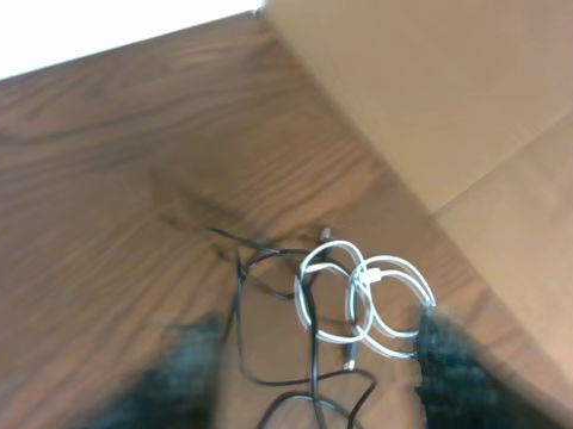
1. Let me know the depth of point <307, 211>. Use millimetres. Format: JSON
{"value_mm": 480}
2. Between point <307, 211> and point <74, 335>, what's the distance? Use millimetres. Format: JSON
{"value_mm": 274}
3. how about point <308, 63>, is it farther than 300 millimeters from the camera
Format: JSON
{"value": true}
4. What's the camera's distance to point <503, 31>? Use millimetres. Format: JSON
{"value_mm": 346}
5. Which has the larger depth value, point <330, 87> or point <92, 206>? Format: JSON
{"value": "point <330, 87>"}
